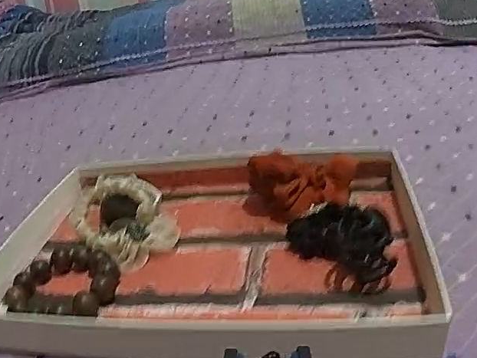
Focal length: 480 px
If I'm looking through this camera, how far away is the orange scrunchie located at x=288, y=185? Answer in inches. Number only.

15.4

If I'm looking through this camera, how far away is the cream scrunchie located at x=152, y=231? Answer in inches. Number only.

15.1

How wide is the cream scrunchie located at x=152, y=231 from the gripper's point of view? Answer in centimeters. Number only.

7.3

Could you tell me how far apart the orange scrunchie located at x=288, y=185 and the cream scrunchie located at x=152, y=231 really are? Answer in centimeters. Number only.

11.9

